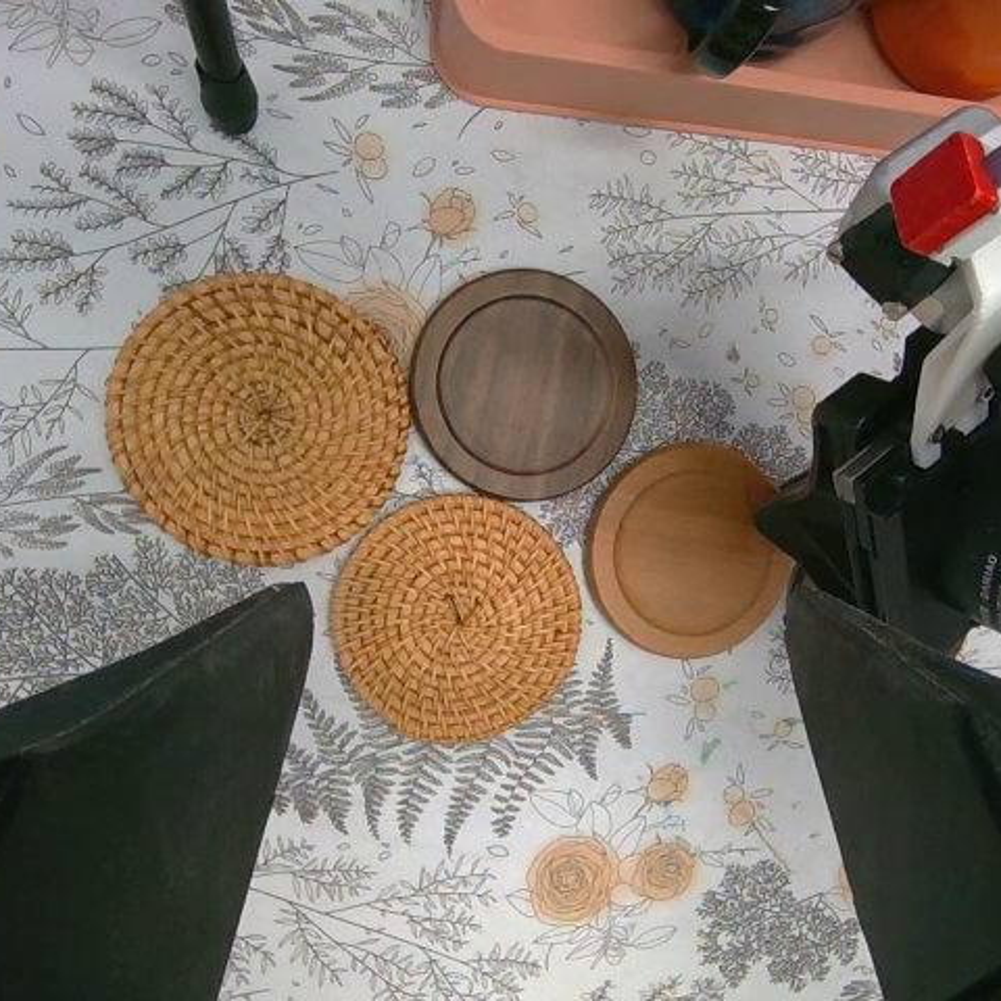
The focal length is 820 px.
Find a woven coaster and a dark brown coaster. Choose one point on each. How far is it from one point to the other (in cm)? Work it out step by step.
Woven coaster: pixel (255, 401), depth ≈ 29.9 cm
Dark brown coaster: pixel (524, 386), depth ≈ 32.0 cm
Difference across the image ≈ 9.8 cm
Depth difference = 32.0 - 29.9 = 2.1 cm
Total distance = sqrt(difference across the image^2 + depth difference^2) = sqrt(9.8^2 + 2.1^2) = 10.0 cm
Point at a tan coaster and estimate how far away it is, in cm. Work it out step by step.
Position in the image: (687, 574)
Edge pixels: (690, 445), (690, 657)
Apparent size = 657 - 445 = 212 px
Real size ≈ 8.9 cm
Distance from the camera = focal length * real size / apparent size = 820 * 8.9 / 212 = 34.4 cm
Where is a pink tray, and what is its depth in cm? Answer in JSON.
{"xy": [607, 61], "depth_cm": 28.4}
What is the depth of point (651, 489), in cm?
33.5
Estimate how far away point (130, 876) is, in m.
0.088
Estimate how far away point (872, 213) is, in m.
0.188
